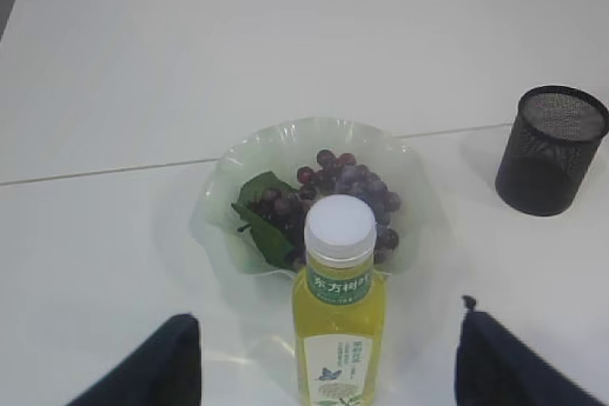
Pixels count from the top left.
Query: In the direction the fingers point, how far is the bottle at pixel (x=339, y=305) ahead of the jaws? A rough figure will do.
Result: Close to 20 centimetres.
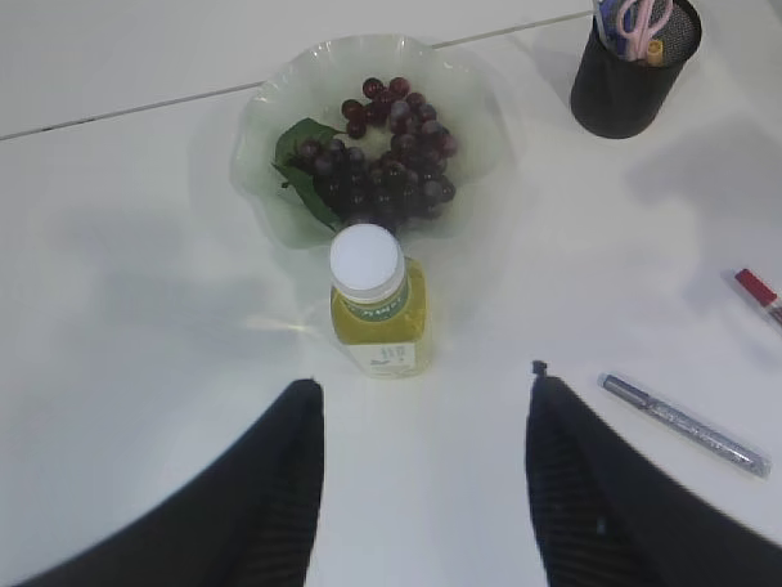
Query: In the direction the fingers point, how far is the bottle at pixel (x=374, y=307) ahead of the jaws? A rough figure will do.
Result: Close to 22 centimetres.
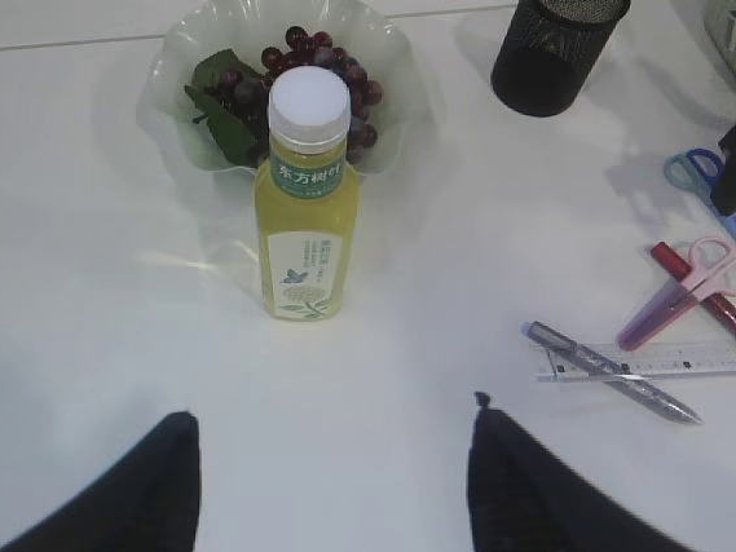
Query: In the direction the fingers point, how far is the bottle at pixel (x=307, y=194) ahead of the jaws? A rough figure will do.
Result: Close to 24 centimetres.
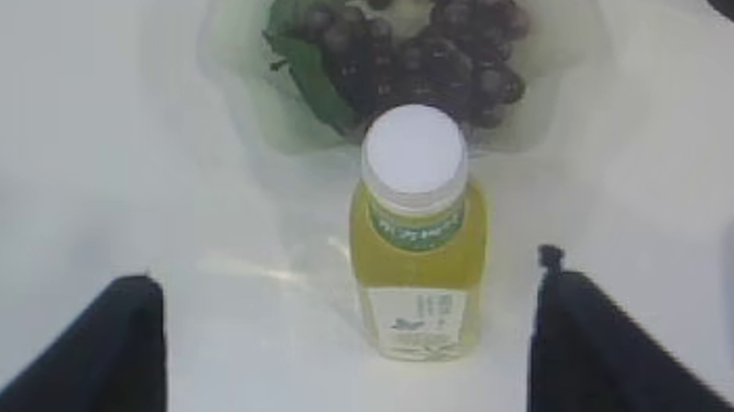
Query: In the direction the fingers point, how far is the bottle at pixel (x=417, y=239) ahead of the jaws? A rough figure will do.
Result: Close to 26 centimetres.
